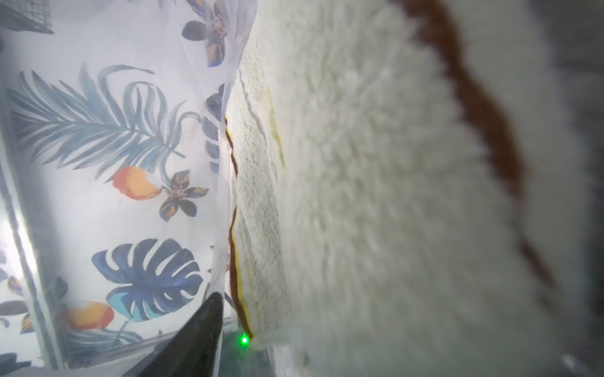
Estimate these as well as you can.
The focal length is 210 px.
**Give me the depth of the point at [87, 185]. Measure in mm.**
412 millimetres

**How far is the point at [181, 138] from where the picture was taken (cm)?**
45.8 centimetres

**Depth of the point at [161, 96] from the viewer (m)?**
0.425 metres

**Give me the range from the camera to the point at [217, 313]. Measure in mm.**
80 millimetres

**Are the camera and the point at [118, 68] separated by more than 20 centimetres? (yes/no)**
yes

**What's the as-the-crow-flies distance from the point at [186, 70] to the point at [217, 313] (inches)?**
18.8 inches

